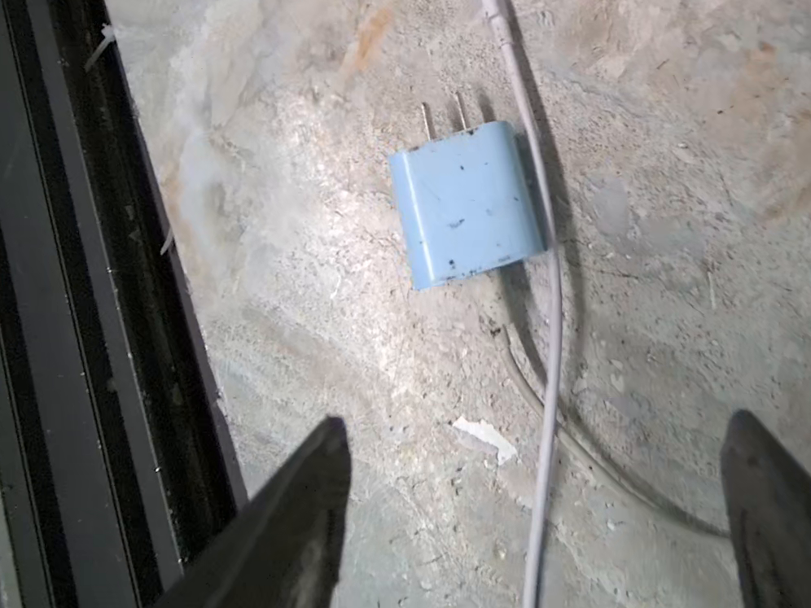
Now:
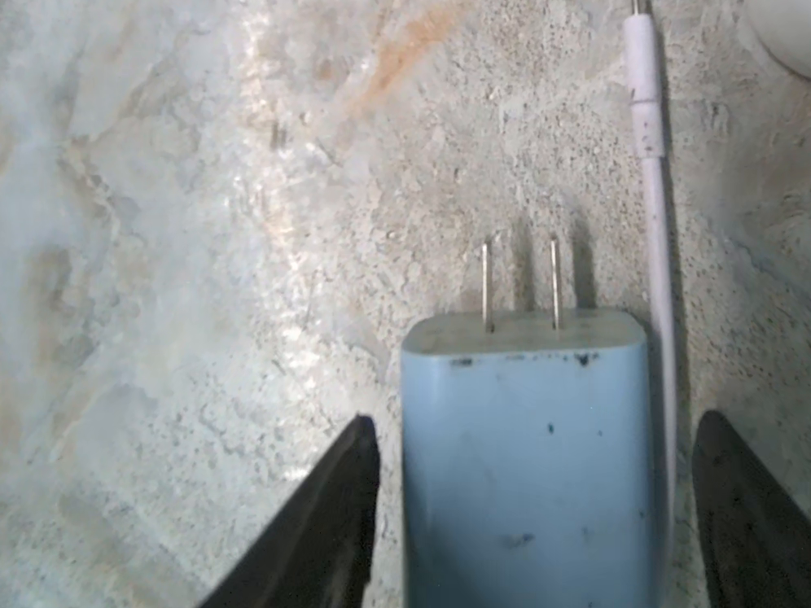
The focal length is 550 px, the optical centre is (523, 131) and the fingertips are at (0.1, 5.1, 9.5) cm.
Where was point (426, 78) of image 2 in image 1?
[385, 44]
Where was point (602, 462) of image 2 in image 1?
[491, 177]
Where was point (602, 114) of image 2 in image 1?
[482, 35]
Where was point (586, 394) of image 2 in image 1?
[477, 147]
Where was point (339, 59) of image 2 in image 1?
[339, 48]
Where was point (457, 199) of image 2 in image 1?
[414, 102]
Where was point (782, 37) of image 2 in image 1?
out of view
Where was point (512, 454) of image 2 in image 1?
[445, 185]
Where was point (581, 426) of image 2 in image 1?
[477, 162]
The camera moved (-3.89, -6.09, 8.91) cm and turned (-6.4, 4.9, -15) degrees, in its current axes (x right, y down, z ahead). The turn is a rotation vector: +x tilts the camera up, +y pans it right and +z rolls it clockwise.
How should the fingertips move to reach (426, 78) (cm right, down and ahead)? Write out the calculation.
In image 1: (385, 44)
Lens distortion: small
Without the rotation = (385, 44) rotated by (6.4, -4.9, 15) degrees = (367, -64)
Disparity in y = -64 - 78 = -142 px
Pixels from centre = -64 - 131 = -195 px
Depth = (focal length * move down - pixels from centre * move ahead) / disparity = (550 * (-6.09) - (-195) * 8.91) / (-142) = (-3349.5 - (-1737.45)) / (-142) = -1612.05 / (-142) = 11.4 cm
Right of the camera = (x - centre x) * depth / focal length = (426 - 523) * 11.4 / 550 = -2.0 cm
Down from the camera = (y - centre y) * depth / focal length = (78 - 131) * 11.4 / 550 = -1.1 cm
Offset = (right, down, depth) - fingertips = (-2.0, -1.1, 11.4) - (0.1, 5.1, 9.5) = (-2.1, -6.2, 1.9) cm
Would closing now pinch that exact spot? no
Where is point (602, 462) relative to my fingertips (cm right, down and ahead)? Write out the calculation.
In image 1: (491, 177)
Lens distortion: small
Without the rotation = (491, 177) rotated by (6.4, -4.9, 15) degrees = (441, 100)
Disparity in y = 100 - 462 = -362 px
Pixels from centre = 100 - 131 = -31 px
Depth = (focal length * move down - pixels from centre * move ahead) / disparity = (550 * (-6.09) - (-31) * 8.91) / (-362) = (-3349.5 - (-276.21)) / (-362) = -3073.29 / (-362) = 8.5 cm
Right of the camera: about 1.2 cm
Down from the camera: about 4.8 cm
Offset = (right, down, depth) - fingertips = (1.2, 4.8, 8.5) - (0.1, 5.1, 9.5) = (1.1, -0.3, -1.0) cm
Would closing now pinch that exact spot? yes
